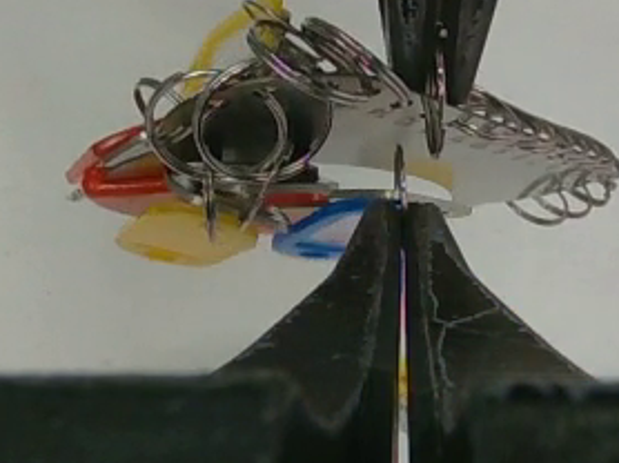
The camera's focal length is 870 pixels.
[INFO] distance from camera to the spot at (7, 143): 346 millimetres
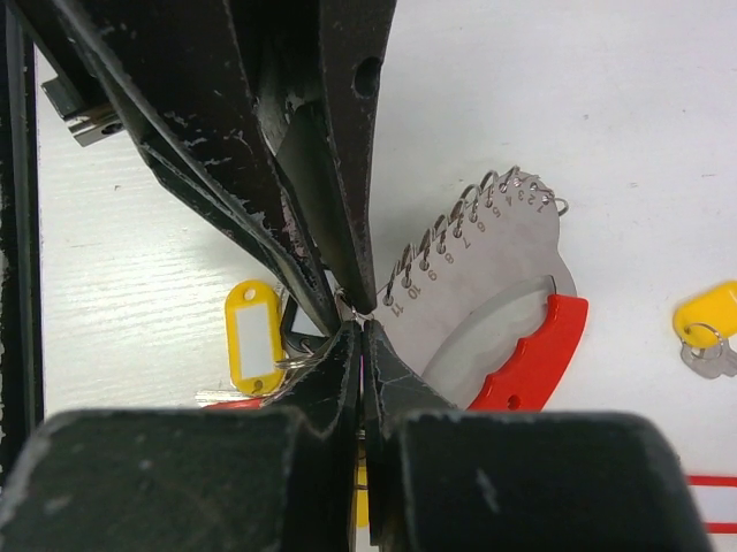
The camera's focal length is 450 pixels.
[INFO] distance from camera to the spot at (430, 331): 173 millimetres
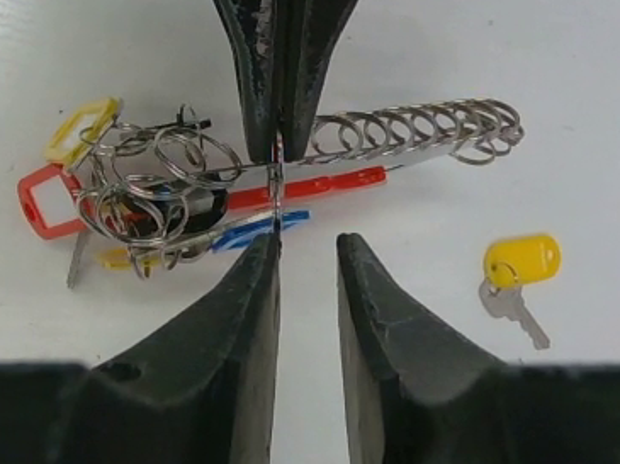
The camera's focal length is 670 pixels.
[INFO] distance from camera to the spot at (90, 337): 238 millimetres
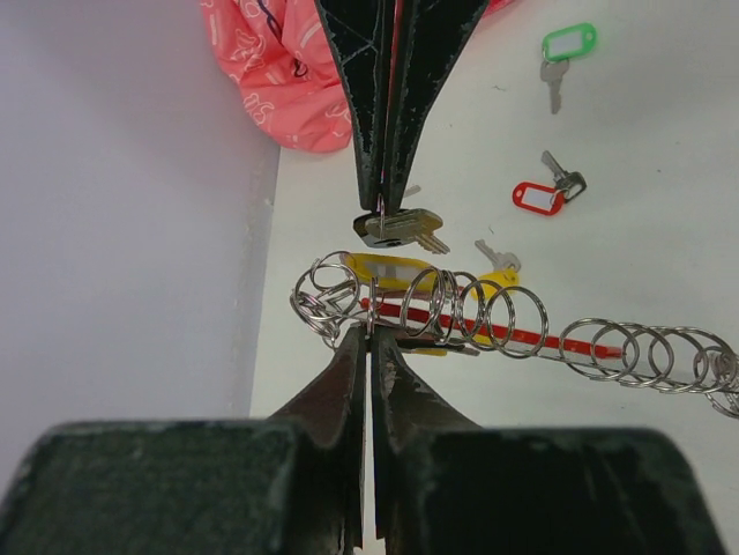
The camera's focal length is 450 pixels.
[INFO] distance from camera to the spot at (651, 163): 317 millimetres
